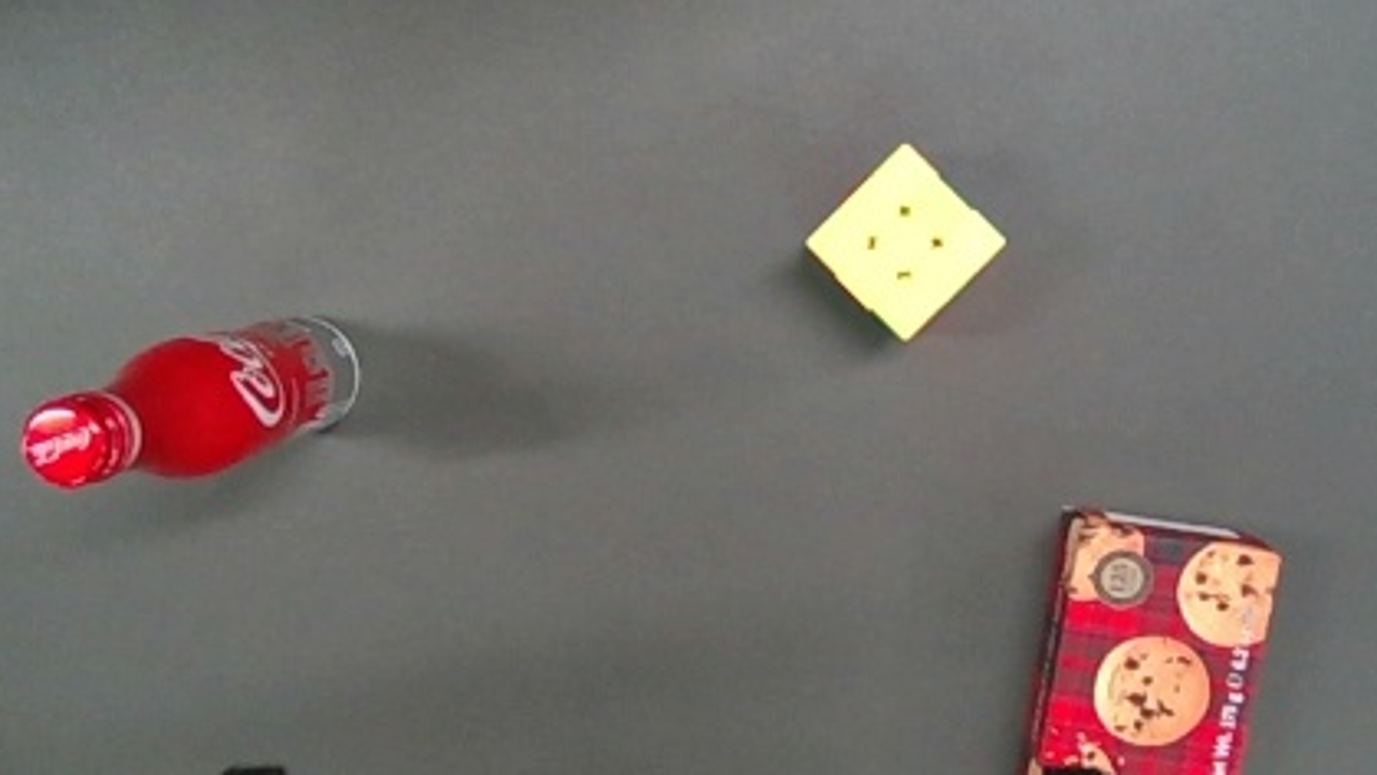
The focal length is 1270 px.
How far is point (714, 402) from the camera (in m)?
0.565
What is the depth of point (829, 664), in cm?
57.4
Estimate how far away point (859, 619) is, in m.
0.572
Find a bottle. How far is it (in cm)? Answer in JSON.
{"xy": [195, 405], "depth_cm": 44.1}
